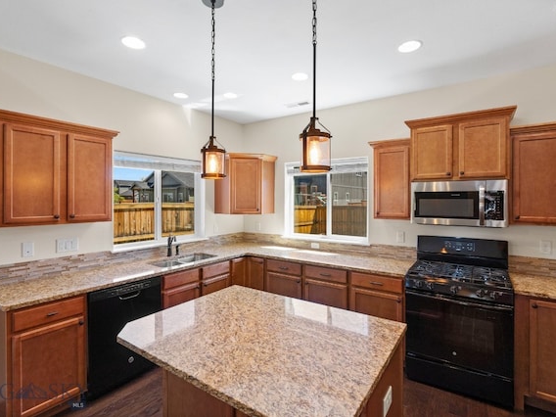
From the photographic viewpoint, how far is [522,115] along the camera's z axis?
275 cm

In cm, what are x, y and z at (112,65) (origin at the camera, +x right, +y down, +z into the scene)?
(-147, -127, 271)

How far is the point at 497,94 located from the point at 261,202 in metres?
2.86

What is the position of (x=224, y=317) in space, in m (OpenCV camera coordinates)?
(-0.31, 0.63, 1.75)

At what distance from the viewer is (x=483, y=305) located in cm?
231

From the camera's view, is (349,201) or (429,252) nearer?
(429,252)

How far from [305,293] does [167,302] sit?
4.70 feet

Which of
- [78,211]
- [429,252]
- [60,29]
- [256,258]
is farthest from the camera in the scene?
[256,258]

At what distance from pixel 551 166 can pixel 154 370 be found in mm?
3868

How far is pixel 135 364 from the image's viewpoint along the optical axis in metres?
2.64

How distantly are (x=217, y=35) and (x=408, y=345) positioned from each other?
299cm

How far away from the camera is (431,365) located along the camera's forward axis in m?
2.53

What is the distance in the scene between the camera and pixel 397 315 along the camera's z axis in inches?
108

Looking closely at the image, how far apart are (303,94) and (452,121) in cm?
156

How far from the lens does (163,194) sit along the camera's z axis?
381 cm

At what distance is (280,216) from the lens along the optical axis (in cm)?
441

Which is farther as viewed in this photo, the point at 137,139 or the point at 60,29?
the point at 137,139

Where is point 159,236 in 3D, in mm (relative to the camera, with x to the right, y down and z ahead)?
(-1461, 344, 3741)

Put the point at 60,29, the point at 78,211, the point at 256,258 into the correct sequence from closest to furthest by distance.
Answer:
the point at 60,29
the point at 78,211
the point at 256,258

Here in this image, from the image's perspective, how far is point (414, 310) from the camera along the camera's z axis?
260 cm

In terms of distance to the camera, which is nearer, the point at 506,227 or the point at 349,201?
the point at 506,227

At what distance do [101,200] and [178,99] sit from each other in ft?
5.03

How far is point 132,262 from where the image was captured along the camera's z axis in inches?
127
